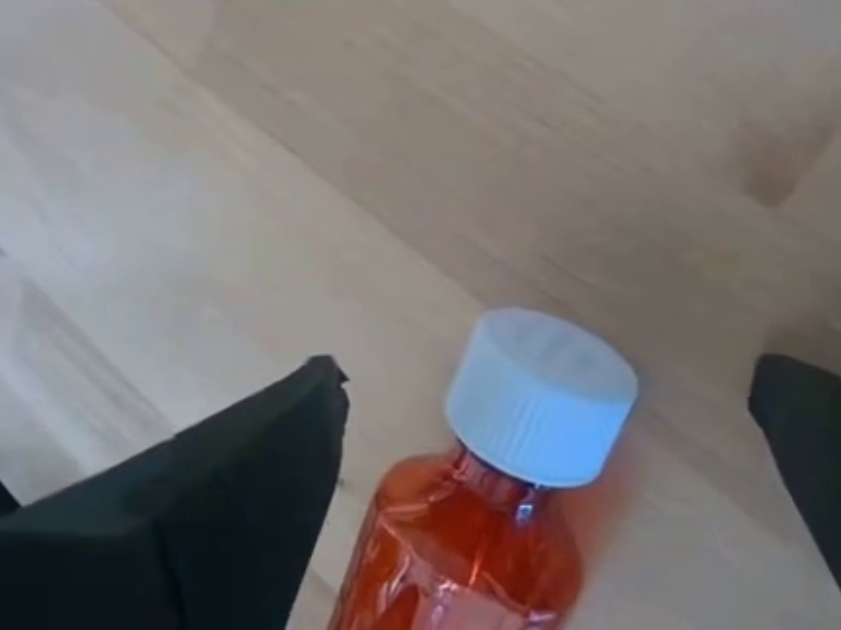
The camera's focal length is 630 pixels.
Compared with the jaws, the red bottle at pixel (464, 564) is off to the left.
The white cap at pixel (542, 395) lies roughly 0.7 in from the fingertips.
